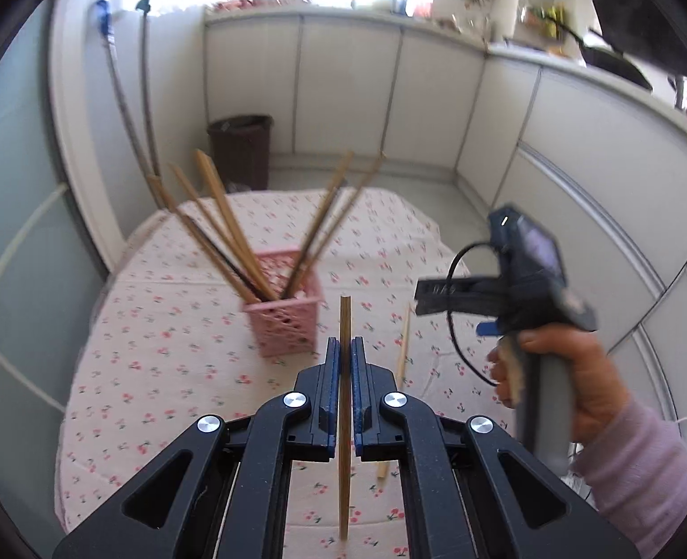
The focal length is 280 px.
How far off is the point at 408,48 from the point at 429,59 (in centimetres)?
10.2

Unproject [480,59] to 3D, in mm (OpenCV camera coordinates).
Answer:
(604, -976, 814)

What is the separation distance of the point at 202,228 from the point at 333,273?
0.26m

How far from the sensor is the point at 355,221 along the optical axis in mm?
498

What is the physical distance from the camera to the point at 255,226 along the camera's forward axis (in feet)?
1.51

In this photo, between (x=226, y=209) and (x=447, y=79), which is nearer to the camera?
(x=226, y=209)

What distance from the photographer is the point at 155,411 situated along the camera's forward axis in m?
0.23

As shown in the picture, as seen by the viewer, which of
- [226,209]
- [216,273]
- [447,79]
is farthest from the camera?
[447,79]

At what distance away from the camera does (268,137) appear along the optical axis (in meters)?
0.90

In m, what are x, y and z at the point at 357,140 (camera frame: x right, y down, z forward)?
(0.062, -0.626, 1.131)

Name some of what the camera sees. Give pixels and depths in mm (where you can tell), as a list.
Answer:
- table (168,344): 292 mm
- bin (240,148): 837 mm
- chopstick (344,416)
- basket (282,320): 262 mm

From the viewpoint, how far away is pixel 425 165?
1245 millimetres

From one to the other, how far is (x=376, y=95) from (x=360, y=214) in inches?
31.66

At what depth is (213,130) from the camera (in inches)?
31.14

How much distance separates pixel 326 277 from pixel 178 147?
820mm

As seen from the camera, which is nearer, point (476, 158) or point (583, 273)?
point (583, 273)

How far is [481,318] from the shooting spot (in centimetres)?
37.5

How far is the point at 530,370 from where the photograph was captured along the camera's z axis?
0.14 m
